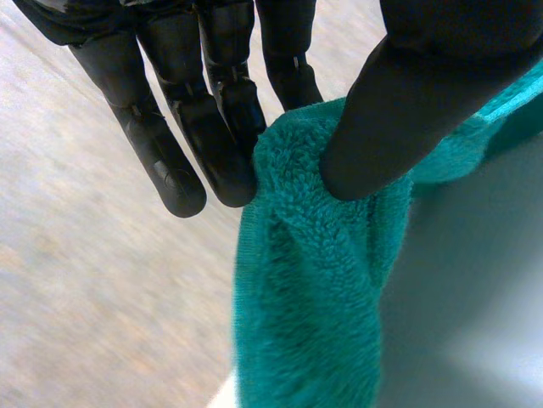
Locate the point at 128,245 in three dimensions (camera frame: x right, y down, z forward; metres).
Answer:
(-0.261, 0.070, 0.603)

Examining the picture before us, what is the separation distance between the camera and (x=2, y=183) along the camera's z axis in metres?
0.56

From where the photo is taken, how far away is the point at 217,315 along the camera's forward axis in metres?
0.63

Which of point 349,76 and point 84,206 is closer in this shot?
point 84,206

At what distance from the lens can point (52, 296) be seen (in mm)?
561

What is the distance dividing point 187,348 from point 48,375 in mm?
223

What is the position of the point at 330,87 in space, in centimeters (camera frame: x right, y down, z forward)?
(13.2, -26.9, 75.3)

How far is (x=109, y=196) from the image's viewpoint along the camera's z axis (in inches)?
23.83

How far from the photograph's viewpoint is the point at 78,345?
56.2cm

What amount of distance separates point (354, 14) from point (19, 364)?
977 mm

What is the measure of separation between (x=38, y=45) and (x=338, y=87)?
1.971 feet

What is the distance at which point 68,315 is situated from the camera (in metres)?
0.56

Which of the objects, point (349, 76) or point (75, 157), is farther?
point (349, 76)

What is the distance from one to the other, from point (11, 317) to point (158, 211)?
288mm

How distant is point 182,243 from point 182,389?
26.1 cm

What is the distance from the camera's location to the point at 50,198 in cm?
58.0

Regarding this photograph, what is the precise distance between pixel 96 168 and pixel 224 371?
0.44m

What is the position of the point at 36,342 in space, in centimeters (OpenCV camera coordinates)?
(-39.1, 22.5, 54.6)

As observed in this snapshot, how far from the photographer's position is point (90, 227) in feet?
1.94

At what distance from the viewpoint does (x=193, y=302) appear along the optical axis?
0.62 m
